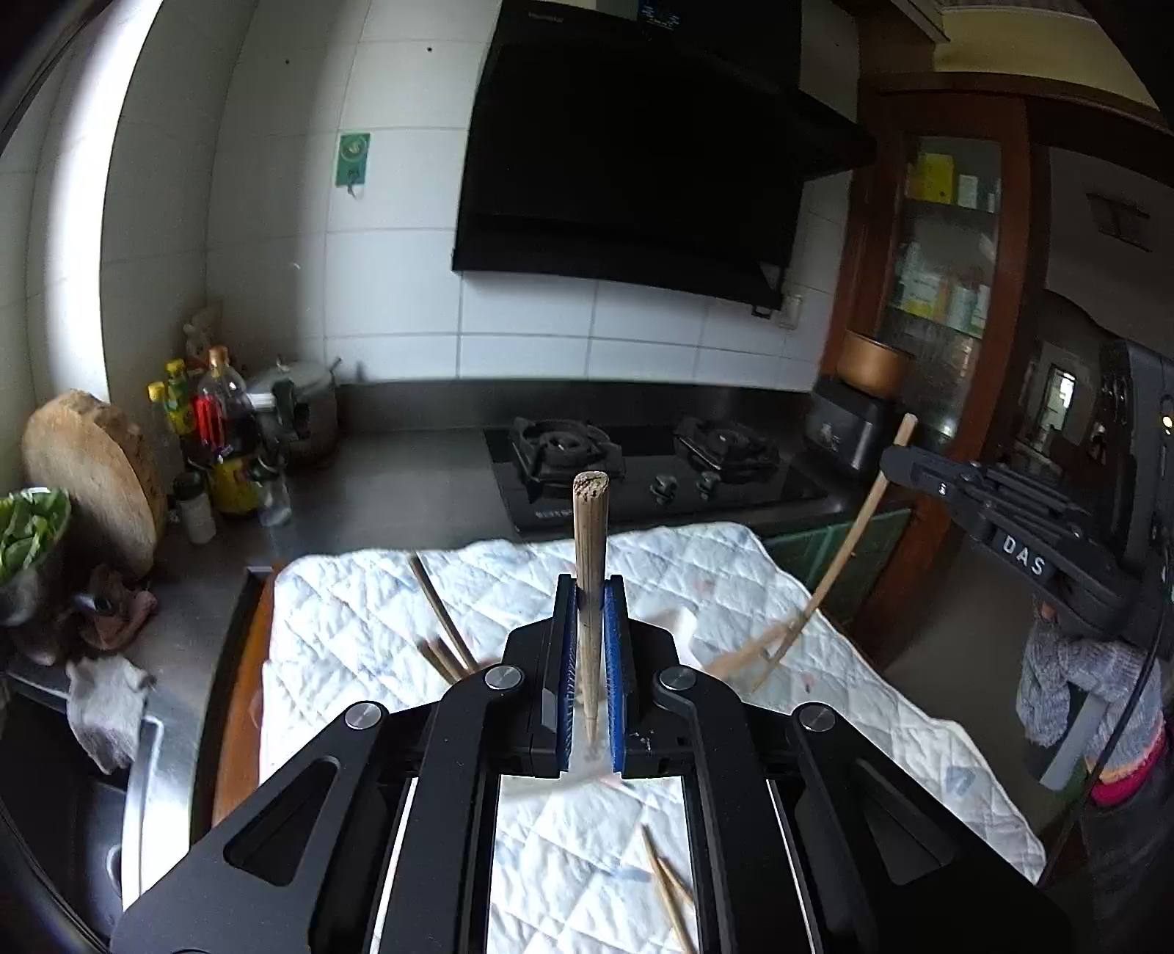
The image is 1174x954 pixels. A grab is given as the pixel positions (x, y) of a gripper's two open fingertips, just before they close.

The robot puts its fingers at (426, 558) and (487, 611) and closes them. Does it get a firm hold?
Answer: No

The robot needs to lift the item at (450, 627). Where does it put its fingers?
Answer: [[409, 580], [464, 633]]

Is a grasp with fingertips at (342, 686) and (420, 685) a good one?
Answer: No

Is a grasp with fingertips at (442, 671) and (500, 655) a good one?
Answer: No

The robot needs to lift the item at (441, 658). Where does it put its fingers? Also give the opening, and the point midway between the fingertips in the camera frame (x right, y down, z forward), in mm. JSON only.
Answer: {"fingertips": [[398, 669], [484, 685]], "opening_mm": 48, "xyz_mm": [-80, 107, 213]}

